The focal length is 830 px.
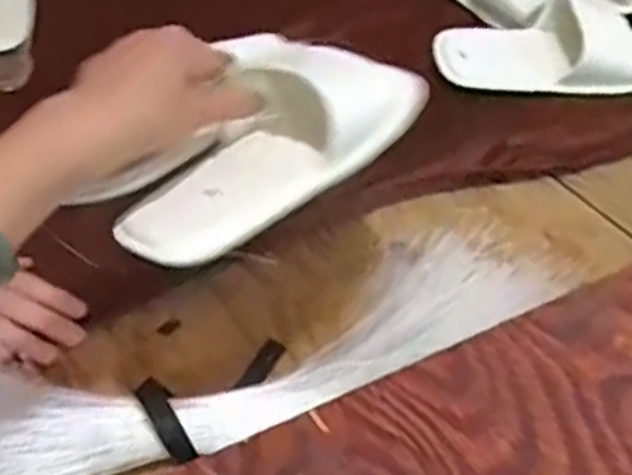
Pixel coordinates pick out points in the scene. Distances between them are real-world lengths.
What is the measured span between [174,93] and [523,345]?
0.853ft

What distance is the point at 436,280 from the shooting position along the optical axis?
61.1cm

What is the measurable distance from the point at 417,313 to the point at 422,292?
0.02 metres

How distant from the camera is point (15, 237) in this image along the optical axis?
1.326ft

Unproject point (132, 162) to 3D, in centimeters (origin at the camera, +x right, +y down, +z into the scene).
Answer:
(-10.3, -4.2, 45.8)

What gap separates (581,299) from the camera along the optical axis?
548 millimetres

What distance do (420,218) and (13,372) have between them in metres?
0.34

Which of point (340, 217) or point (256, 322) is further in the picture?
point (340, 217)

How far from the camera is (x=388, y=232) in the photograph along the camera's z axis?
26.15 inches

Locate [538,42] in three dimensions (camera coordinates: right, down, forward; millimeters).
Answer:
(224, -197, 839)

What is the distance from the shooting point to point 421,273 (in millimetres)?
621

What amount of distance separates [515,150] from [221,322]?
330 mm

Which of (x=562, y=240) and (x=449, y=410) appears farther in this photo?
(x=562, y=240)

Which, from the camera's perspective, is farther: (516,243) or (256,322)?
(516,243)

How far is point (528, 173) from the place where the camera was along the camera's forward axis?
2.403 feet

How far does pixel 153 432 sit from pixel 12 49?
543mm

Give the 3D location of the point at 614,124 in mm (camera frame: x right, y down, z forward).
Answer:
(282, -107, 791)

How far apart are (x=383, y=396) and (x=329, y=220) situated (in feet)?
0.71

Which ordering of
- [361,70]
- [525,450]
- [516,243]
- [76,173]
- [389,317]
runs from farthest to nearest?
[516,243], [389,317], [361,70], [525,450], [76,173]

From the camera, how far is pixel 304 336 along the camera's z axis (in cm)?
57.5

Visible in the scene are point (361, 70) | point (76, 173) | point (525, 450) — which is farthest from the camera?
point (361, 70)

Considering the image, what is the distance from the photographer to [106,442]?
48.3cm

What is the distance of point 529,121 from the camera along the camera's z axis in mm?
791
